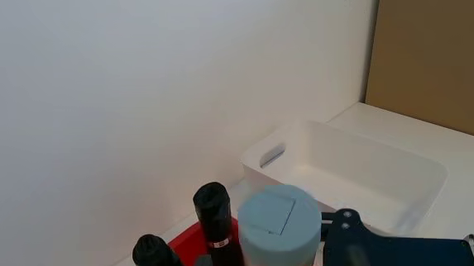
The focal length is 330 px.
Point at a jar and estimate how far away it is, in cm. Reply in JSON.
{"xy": [280, 220], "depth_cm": 18.6}
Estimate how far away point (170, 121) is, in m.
0.51
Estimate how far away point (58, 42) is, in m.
0.36
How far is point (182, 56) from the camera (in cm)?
48.2
